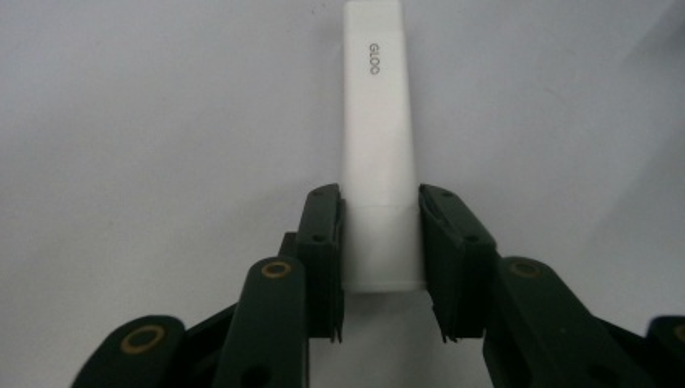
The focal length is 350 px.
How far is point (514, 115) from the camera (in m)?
0.122
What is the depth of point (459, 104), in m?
0.123
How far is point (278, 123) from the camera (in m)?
0.121
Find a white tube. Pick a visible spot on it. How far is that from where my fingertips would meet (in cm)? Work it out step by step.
Where the fingertips would meet: at (372, 217), depth ≈ 11.4 cm
White tube: at (382, 238), depth ≈ 8.1 cm
Forward = object depth - fingertip depth = 8.1 - 11.4 = -3.3 cm
Right of the fingertips ≈ -0.1 cm
Down from the fingertips ≈ 0.3 cm
Total distance = √(forward² + right² + down²) = √((-3.3)² + (-0.1)² + 0.3²) = 3.3 cm
